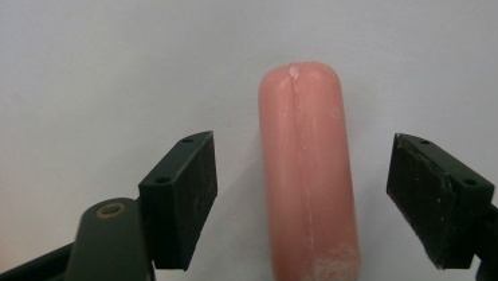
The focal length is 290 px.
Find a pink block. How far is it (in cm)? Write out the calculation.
Position in the image: (313, 230)
Edge pixels: (266, 183), (350, 175)
Size in pixels = √((350 − 266)² + (183 − 175)²) = 84 px
Physical size ≈ 2.8 cm
Distance from the camera = focal length × physical size / size in pixels = 290 × 2.8 / 84 = 9.7 cm
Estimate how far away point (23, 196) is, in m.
0.143
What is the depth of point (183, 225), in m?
0.077
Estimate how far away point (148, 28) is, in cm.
15.4
